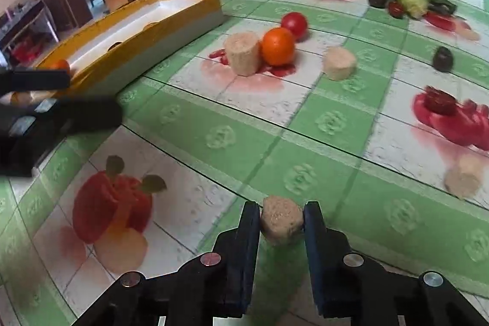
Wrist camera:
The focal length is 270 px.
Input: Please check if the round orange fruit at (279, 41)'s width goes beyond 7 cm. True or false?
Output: false
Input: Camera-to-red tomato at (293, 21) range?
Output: roughly 24.4 cm
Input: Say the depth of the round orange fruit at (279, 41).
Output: roughly 21.0 cm
